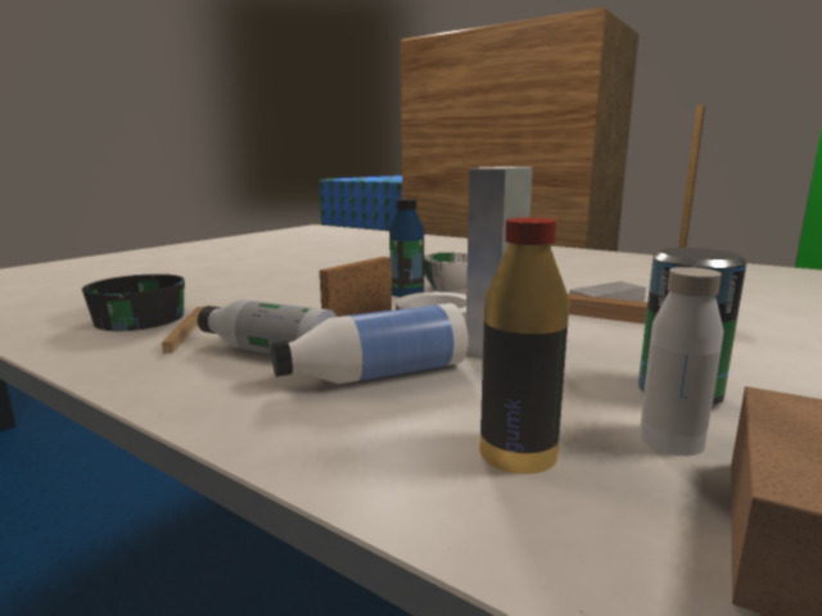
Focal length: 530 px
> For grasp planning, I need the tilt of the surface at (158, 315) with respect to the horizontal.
About 82 degrees.
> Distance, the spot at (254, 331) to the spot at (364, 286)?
About 146 mm.
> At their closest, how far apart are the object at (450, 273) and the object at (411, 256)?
About 8 mm.
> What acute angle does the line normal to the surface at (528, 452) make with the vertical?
About 89 degrees.
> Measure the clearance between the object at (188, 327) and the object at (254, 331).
About 24 mm.
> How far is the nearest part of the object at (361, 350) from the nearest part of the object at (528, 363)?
About 114 mm.
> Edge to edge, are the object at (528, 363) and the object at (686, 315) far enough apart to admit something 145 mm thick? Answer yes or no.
No.
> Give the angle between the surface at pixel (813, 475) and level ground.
About 0 degrees.
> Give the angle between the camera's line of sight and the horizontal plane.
About 16 degrees.
